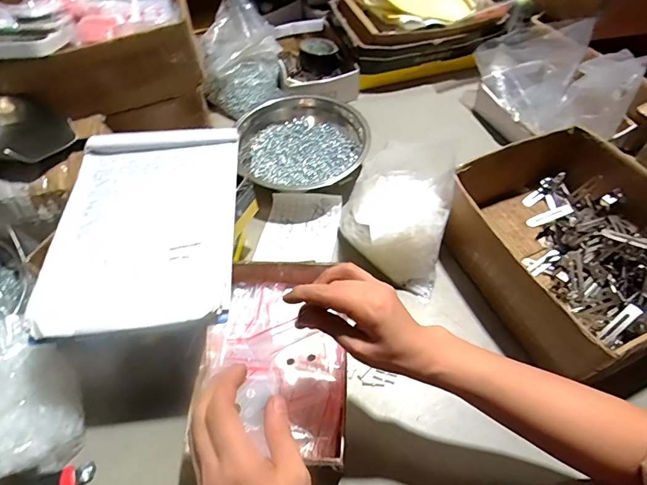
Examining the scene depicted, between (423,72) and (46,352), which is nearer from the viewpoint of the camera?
(46,352)

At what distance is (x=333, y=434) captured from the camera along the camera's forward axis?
0.477 meters

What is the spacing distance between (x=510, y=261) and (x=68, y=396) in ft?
1.883

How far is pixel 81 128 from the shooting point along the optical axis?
596 mm

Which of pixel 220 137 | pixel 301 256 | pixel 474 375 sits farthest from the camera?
pixel 301 256

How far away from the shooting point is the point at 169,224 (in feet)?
1.640

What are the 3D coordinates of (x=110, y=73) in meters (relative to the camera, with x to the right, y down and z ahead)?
(-0.338, -0.269, 0.636)

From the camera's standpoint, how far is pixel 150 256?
0.473m

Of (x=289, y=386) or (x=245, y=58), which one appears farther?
(x=245, y=58)

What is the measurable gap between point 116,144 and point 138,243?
0.181 meters

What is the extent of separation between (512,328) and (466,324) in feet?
0.196

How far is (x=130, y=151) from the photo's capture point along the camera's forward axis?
1.871 feet

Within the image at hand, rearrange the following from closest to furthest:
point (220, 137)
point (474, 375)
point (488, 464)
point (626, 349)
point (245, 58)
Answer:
point (474, 375)
point (626, 349)
point (488, 464)
point (220, 137)
point (245, 58)

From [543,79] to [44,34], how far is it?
86.3cm

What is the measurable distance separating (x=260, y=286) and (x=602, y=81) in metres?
0.666

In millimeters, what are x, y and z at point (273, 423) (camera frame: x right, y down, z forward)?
(-40, 145, 322)

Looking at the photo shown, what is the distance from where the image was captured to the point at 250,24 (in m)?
0.808

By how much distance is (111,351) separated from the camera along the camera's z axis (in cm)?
61.8

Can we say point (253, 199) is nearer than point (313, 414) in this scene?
No

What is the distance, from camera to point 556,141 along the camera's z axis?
2.153 feet

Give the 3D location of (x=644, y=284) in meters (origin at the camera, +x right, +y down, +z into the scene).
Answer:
(0.436, 0.056, 0.543)

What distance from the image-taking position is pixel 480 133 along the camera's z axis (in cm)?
81.6

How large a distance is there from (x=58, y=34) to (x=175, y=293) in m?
0.472
